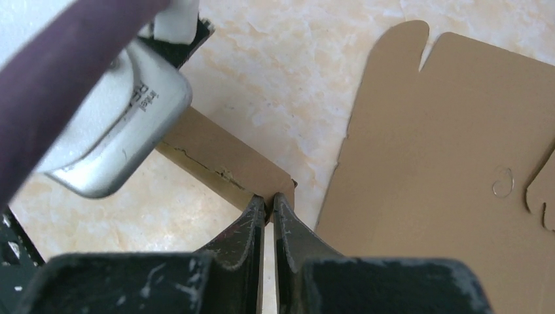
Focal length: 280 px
left or right from the jaws to the brown carton at 447,148:
Right.
forward reach from the jaw tips to the brown carton at 447,148:
13 centimetres.
